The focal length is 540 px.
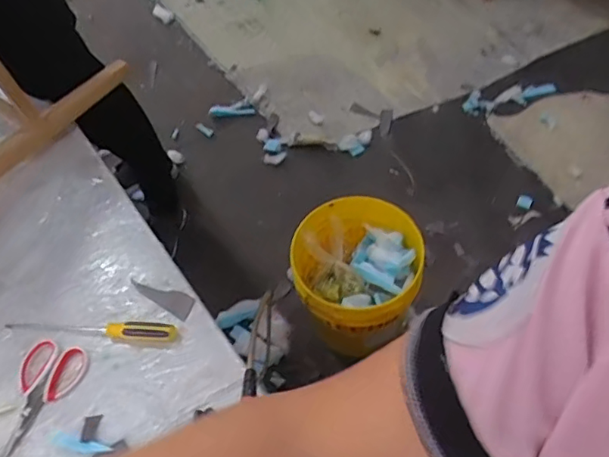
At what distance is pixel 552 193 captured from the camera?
5.877 feet

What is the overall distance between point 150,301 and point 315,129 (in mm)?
1113

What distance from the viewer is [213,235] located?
68.69 inches

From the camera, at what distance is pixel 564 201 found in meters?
1.776

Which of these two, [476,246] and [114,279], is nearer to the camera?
[114,279]

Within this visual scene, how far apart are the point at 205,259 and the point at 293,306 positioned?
0.344 meters

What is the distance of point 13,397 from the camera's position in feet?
2.903

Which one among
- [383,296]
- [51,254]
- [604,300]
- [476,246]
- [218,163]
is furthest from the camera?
[218,163]

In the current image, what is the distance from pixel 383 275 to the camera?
1.295 metres

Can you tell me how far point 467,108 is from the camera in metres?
1.986

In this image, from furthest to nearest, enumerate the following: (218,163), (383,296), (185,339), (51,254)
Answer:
(218,163) → (383,296) → (51,254) → (185,339)

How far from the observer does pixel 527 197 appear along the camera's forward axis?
69.73 inches

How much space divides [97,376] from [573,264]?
85.7 centimetres

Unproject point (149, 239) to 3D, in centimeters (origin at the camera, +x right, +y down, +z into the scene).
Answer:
(-29.0, 2.3, 105.9)

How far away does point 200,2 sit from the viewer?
91.55 inches

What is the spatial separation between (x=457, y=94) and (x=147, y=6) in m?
1.318

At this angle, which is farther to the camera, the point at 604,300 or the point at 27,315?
the point at 27,315

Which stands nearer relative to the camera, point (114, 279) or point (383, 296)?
point (114, 279)

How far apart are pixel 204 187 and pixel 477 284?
169.9 cm

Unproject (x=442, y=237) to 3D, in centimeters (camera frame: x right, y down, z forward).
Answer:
(43.2, 2.9, 167.5)

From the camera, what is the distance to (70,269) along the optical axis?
3.313 ft

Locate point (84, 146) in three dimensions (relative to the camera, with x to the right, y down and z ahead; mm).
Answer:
(-448, -166, 1183)

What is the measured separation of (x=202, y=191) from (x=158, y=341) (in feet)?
3.290
